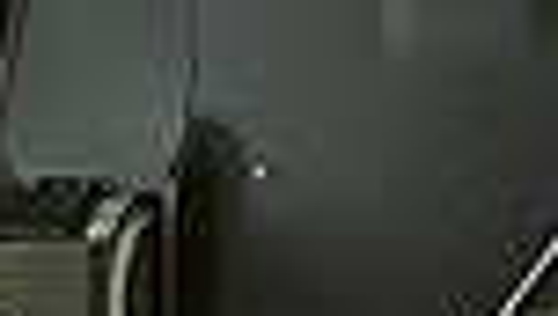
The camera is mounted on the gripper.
Operator: I want to know how far the plate @ (297, 135) is from the camera.
a) 21.8 centimeters b) 42.7 centimeters
Robot: b
Operator: From where this photo was taken, how far away is the spot at pixel (334, 77)?
a) 43.1 centimeters b) 13.4 centimeters c) 24.0 centimeters d) 7.4 centimeters
Robot: a
Operator: What distance separates the spot at pixel (245, 180) from the camera?
a) 60.0 centimeters b) 42.6 centimeters c) 30.2 centimeters d) 21.4 centimeters
Robot: b
